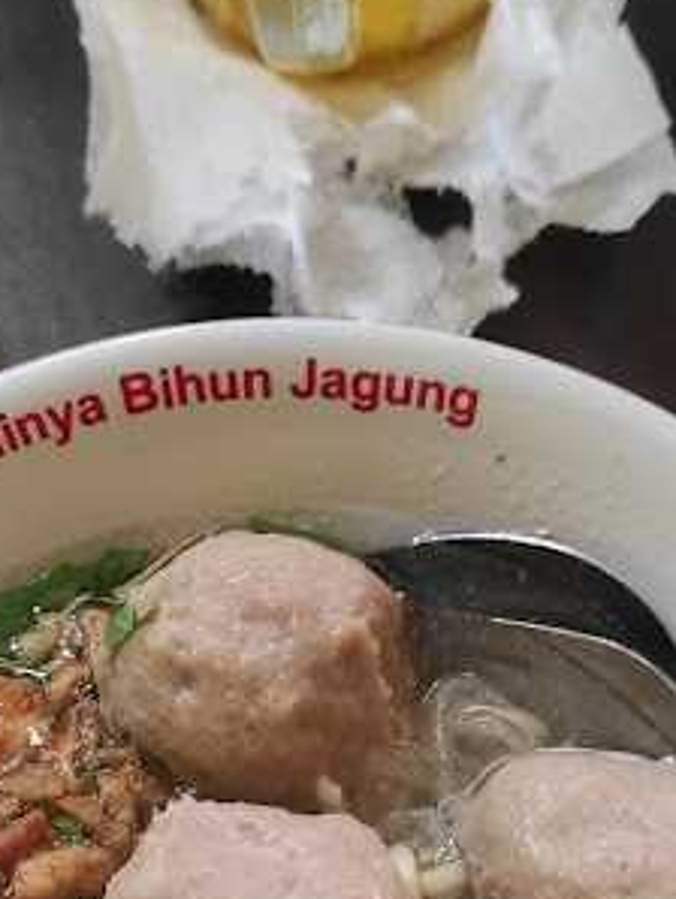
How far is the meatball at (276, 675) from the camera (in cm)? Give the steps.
Edges: (99, 675), (413, 675)
Actual span ≈ 4.2 cm
Span in the image = 413 − 99 = 314 px
Focal length ≈ 2260 px
Distance from the camera = focal length × actual span ÷ span in the image = 2260 × 4.2 ÷ 314 = 30.2 cm
